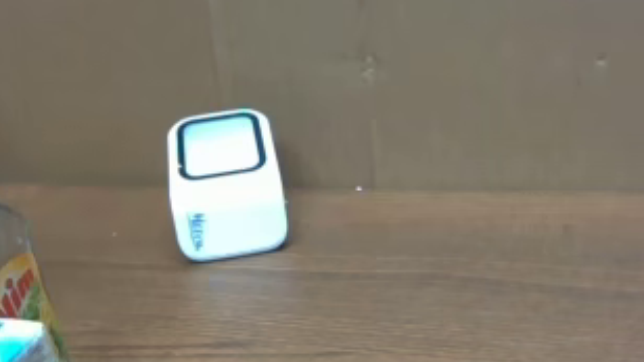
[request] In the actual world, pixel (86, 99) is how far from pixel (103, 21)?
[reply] 9 centimetres.
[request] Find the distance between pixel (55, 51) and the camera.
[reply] 71 centimetres.
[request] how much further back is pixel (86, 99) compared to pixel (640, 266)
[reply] 25 centimetres.
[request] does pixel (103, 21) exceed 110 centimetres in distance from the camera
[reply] No.
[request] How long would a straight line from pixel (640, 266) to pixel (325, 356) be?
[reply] 23 centimetres.
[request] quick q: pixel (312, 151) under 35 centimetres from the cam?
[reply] No.
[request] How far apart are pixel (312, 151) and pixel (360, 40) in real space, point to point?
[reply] 12 centimetres.
